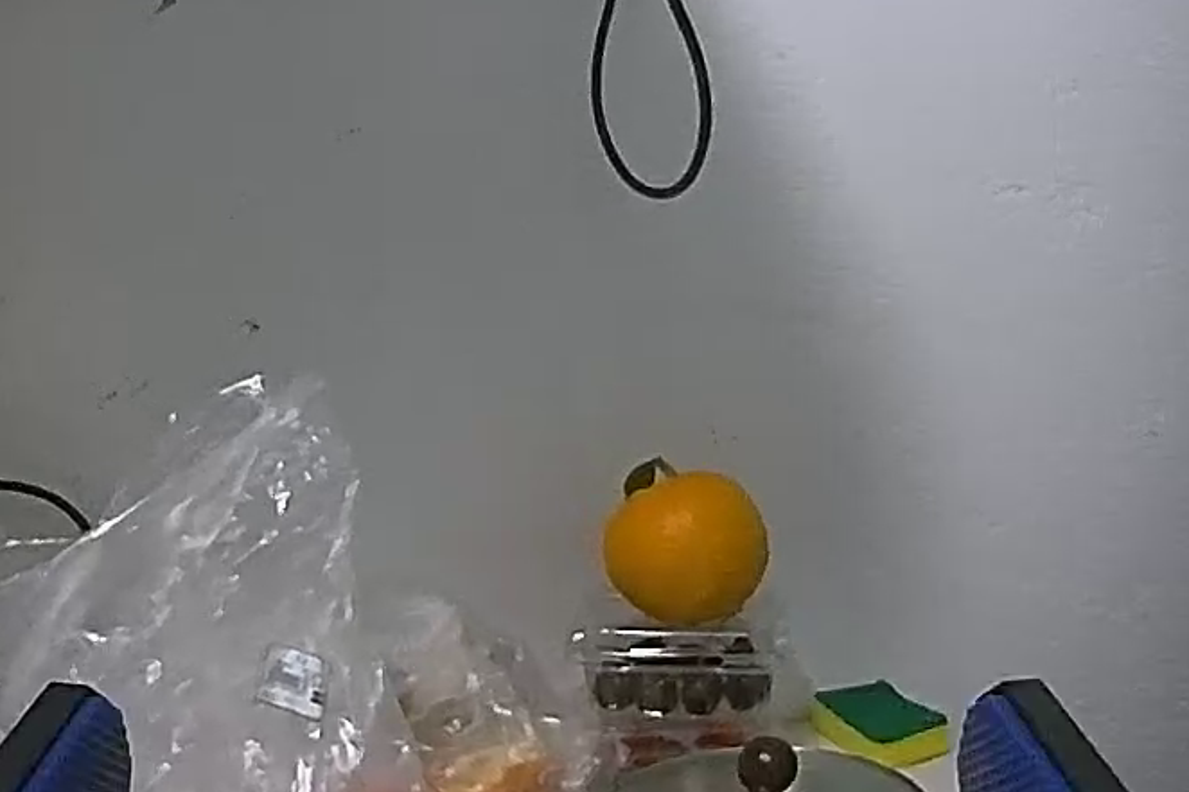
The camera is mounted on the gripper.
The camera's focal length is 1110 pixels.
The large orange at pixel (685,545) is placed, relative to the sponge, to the left in this shot.
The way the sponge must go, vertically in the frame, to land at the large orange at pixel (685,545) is up.
